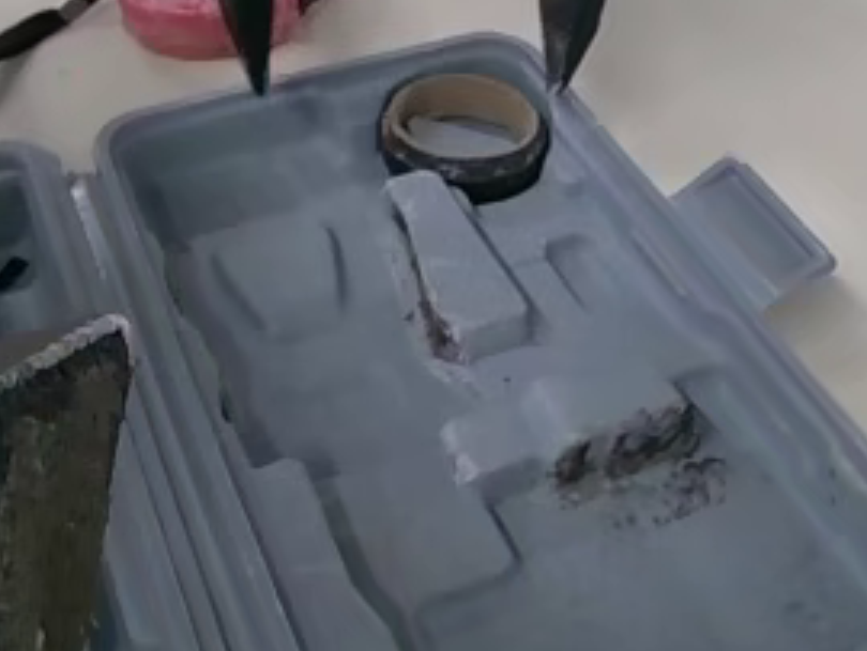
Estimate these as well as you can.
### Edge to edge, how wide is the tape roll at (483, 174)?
About 4.1 cm.

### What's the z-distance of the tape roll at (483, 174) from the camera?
About 30.1 cm.

